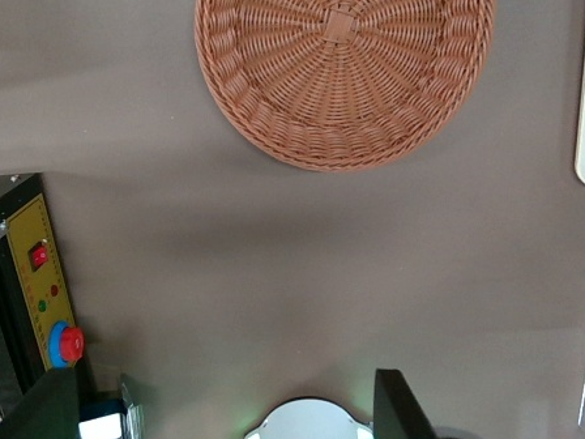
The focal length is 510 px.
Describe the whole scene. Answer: The camera looks down on a plain grey-brown surface with a round, reddish-brown woven item at the top. A black box with a yellow panel sits at the left, and dark gripper fingers and a white rounded object show along the bottom. Most of the middle of the surface is empty.
does the surface at column 263, row 301 sit further than 19 inches away from the lens
Answer yes or no. Answer: Yes
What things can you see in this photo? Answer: A woven wicker basket, a black and yellow control box with a red button, a white rounded object, dark gripper fingers and part of a white edge at the right.
Please report the distance between the lens and the basket at column 346, row 25. Give it in inches. Answer: Around 21.2 inches
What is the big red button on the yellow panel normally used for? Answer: Stopping a machine in an emergency
